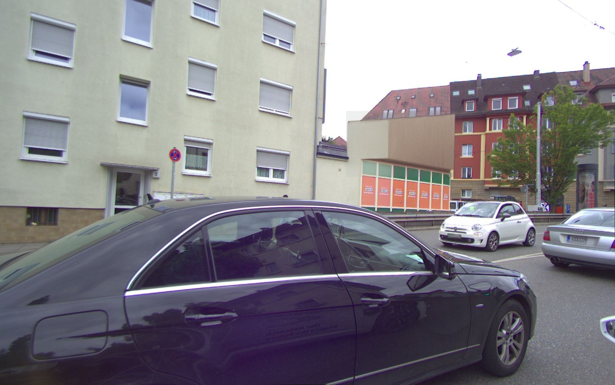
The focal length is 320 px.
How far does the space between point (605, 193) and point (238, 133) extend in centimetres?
4984

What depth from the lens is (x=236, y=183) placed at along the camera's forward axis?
13008 millimetres

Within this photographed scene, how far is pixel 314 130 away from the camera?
15.0m

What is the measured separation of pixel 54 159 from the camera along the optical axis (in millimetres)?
9903

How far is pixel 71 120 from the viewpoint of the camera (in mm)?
9999

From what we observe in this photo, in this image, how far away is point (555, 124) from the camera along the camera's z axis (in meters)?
23.5

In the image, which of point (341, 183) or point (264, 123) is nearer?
point (264, 123)

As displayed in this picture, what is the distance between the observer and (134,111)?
49.9 feet

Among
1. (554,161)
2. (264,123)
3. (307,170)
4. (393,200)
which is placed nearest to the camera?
(264,123)

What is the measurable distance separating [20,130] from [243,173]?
277 inches

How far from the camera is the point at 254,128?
13412mm

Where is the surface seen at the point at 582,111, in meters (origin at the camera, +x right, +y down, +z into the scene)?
(20.49, -6.01, 23.70)

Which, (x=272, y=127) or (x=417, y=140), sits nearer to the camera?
(x=272, y=127)

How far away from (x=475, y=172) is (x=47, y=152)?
48974 millimetres

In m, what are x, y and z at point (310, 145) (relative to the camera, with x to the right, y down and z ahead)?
(0.05, -2.28, 15.02)

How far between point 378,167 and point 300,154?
16.5 ft

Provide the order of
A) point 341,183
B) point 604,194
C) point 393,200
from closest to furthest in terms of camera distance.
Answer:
point 341,183
point 393,200
point 604,194

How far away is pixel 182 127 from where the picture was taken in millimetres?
11829

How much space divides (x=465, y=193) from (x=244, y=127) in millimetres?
42703

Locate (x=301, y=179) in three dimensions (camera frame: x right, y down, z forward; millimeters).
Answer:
(-366, -675, 14743)

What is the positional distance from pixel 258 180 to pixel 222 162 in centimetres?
172

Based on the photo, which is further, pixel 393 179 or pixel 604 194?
pixel 604 194

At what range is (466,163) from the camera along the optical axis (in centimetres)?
4690
